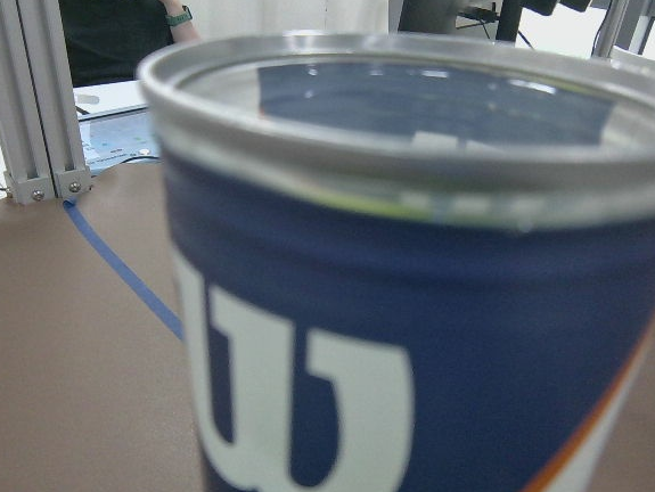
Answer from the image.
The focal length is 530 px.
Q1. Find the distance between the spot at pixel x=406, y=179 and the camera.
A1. around 13.8 cm

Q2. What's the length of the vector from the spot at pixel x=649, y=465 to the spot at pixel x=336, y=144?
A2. around 27.3 cm

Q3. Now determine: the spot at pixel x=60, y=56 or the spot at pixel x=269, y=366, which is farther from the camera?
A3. the spot at pixel x=60, y=56

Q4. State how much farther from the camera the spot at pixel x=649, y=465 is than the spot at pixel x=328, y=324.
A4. around 15.3 cm

